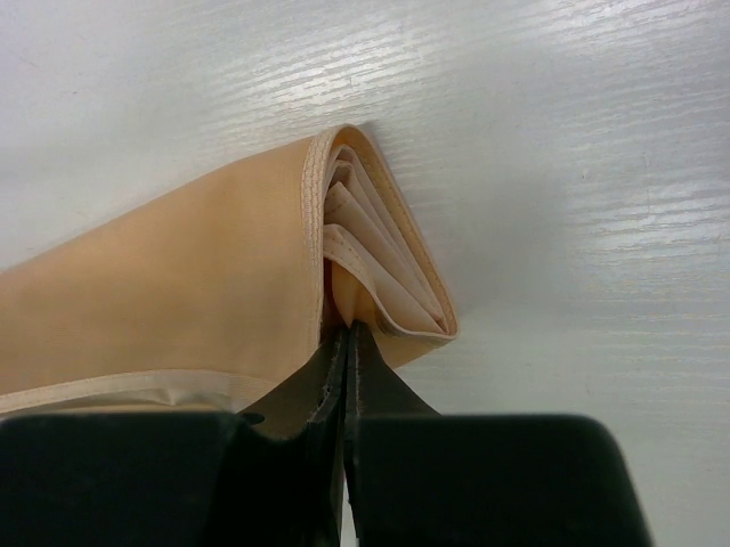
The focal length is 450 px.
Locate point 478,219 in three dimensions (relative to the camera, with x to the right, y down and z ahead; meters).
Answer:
(0.038, -0.019, 0.153)

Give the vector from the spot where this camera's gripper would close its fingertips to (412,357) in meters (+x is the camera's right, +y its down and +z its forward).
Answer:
(0.023, 0.012, 0.025)

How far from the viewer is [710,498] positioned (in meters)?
0.170

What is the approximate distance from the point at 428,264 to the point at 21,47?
17.9cm

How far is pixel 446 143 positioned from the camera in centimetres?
14.6

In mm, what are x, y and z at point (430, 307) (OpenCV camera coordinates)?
(22, 11, 158)

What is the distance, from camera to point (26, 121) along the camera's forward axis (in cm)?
18.7

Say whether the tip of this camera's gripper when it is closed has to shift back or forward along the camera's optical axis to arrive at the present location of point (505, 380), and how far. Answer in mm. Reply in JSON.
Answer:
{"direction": "forward", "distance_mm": 25}

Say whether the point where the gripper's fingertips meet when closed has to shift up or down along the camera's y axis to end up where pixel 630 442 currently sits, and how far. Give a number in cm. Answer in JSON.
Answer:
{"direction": "down", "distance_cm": 4.4}

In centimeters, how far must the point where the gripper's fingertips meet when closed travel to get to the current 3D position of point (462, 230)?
5.2

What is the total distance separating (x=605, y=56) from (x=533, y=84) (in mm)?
20

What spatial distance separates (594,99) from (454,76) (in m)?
0.041

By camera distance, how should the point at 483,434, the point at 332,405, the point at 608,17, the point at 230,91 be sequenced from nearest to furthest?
the point at 483,434 < the point at 332,405 < the point at 608,17 < the point at 230,91

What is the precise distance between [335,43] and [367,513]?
0.145 meters

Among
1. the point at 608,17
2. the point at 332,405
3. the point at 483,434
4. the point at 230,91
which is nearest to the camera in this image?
the point at 483,434

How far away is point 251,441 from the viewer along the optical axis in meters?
0.039

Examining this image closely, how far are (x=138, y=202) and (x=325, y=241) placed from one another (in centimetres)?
9.9

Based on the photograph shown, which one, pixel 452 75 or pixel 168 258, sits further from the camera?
pixel 168 258

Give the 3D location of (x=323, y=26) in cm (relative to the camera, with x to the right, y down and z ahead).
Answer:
(-1.4, -7.9, 14.2)

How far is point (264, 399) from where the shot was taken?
8.6cm

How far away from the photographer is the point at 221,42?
0.153 m

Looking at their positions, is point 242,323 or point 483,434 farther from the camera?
point 242,323

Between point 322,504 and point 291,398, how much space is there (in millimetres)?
27

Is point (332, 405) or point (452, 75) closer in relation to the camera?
point (332, 405)

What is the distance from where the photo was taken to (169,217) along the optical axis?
6.60 inches

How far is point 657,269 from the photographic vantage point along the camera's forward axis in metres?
0.143

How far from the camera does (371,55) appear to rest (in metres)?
0.141
